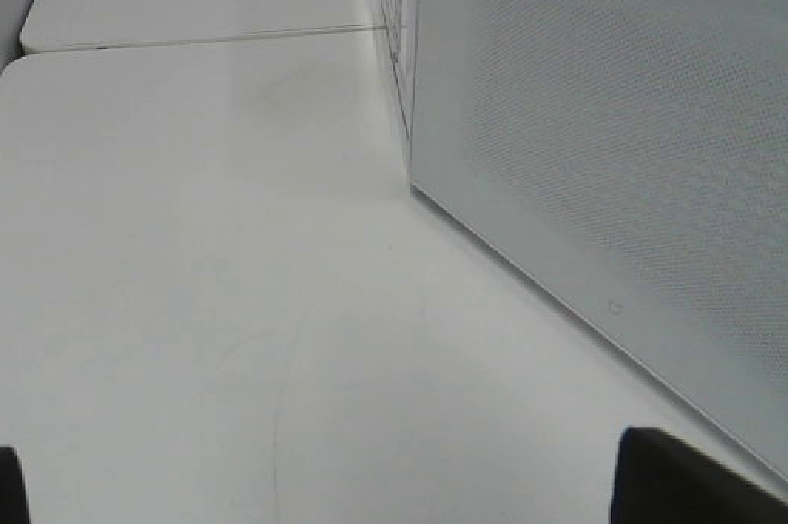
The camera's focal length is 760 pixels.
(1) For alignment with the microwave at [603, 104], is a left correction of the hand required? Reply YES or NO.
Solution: NO
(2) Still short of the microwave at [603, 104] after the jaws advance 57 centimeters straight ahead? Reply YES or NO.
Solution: NO
